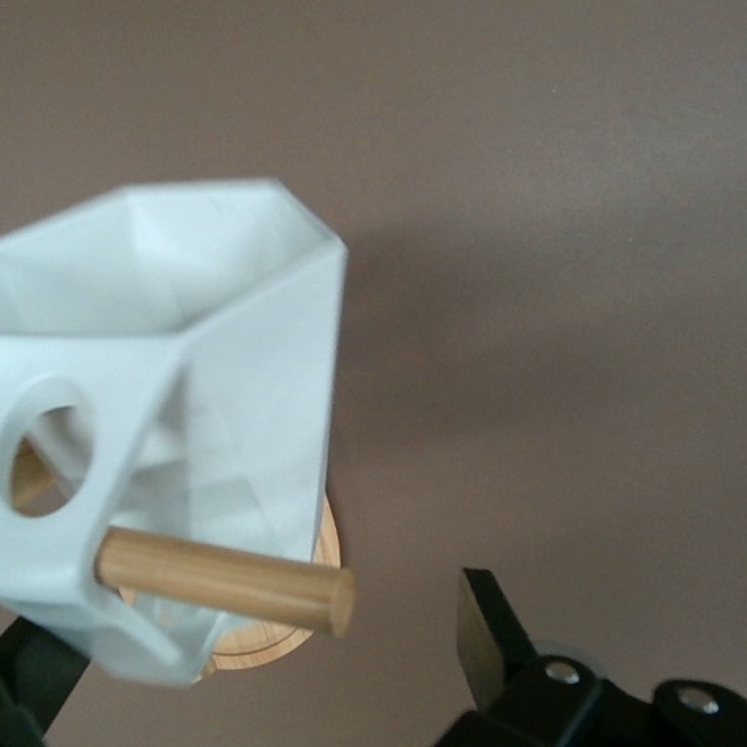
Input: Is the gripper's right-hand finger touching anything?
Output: No, the right-hand finger isn't touching anything.
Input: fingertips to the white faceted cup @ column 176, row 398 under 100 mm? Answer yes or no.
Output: Yes.
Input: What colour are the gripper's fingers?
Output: The gripper's fingers are mostly black.
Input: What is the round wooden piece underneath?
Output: the white faceted object
